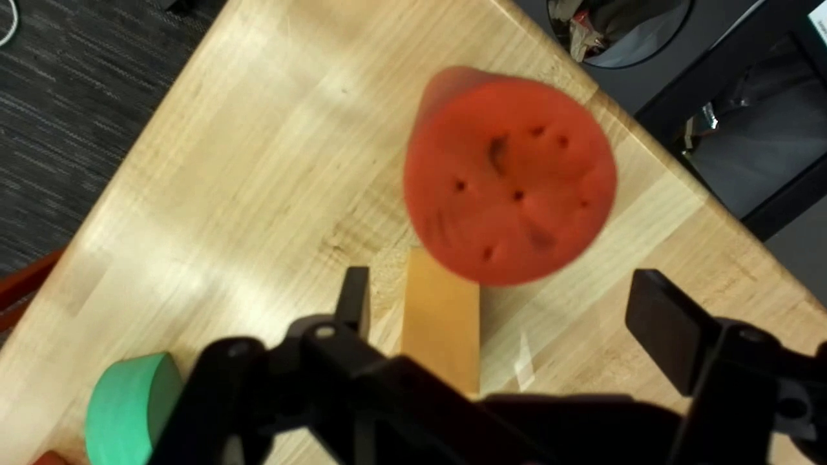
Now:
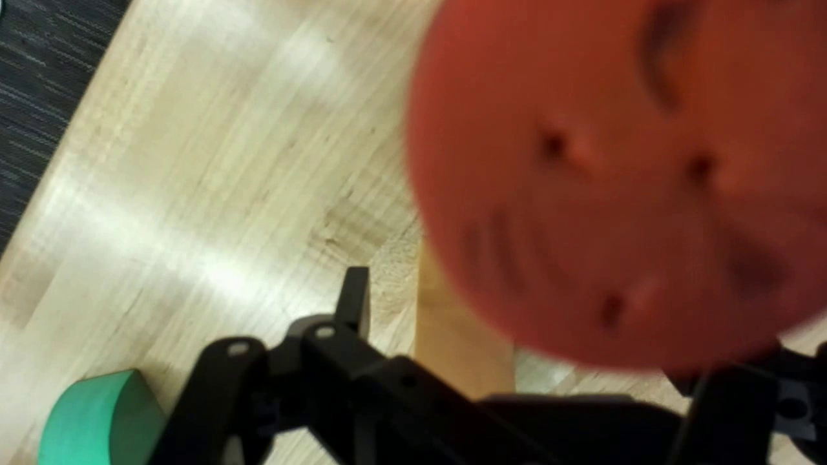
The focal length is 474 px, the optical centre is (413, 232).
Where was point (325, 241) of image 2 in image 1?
[333, 248]
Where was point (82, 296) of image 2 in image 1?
[128, 288]
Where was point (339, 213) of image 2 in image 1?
[345, 225]
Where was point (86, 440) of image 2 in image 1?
[127, 407]
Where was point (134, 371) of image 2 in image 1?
[166, 353]
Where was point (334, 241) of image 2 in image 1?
[340, 248]
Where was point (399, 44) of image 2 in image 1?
[397, 96]
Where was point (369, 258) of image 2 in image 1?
[368, 262]
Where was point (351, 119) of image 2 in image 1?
[358, 151]
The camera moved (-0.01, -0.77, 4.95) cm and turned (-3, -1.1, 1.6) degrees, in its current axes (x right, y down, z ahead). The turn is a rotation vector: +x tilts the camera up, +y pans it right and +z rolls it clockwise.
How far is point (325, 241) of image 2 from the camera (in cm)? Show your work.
Same point in image 1: (333, 248)
Lens distortion: small
Corrected for the turn = (333, 248) rotated by (3, 1.1, -1.6) degrees = (342, 225)
Parallax in x = 342 − 325 = 17 px
Pixels from centre = 342 − 413 = -71 px
Depth = (focal length × move right − pixels from centre × move ahead) ÷ parallax = (474 × (-0.01) − (-71) × 4.95) ÷ 17 = (-4.74 − (-351.45)) ÷ 17 = 346.71 ÷ 17 = 20.4 cm
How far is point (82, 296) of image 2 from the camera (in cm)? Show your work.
Same point in image 1: (128, 288)
Lens distortion: small
Corrected for the turn = (128, 288) rotated by (3, 1.1, -1.6) degrees = (143, 270)
Parallax in x = 143 − 82 = 61 px
Pixels from centre = 143 − 413 = -270 px
Depth = (focal length × move right − pixels from centre × move ahead) ÷ parallax = (474 × (-0.01) − (-270) × 4.95) ÷ 61 = (-4.74 − (-1336.5)) ÷ 61 = 1331.76 ÷ 61 = 21.8 cm
